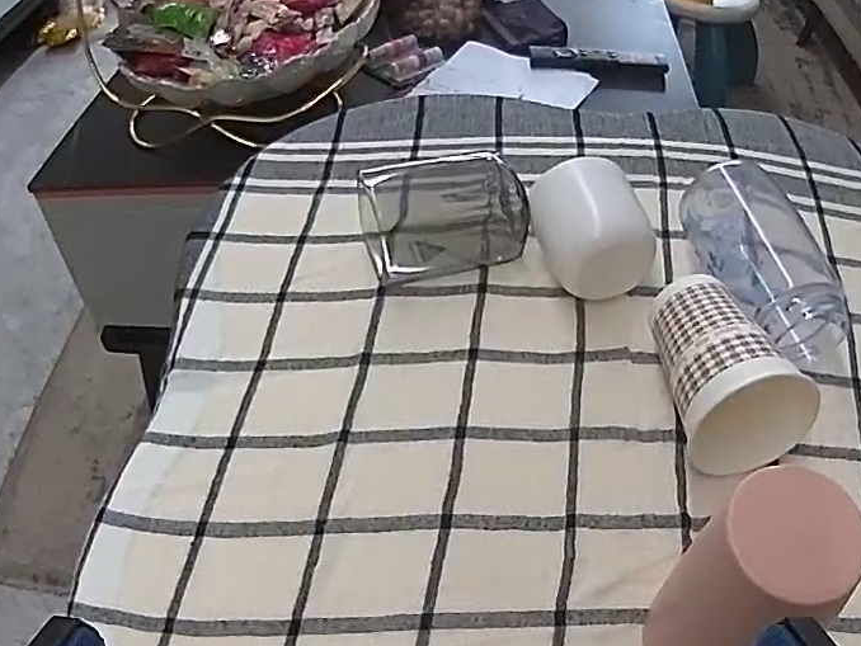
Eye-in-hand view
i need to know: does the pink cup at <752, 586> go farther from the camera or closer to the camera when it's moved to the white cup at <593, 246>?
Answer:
Farther.
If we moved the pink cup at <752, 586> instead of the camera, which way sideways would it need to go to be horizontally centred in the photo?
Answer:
Left.
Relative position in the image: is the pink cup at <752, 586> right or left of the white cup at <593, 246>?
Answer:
Right.
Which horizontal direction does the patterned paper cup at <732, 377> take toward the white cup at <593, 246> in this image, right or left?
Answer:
Left.
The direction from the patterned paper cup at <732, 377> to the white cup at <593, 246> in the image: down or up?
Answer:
Up.
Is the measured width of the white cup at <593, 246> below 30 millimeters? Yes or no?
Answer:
No.
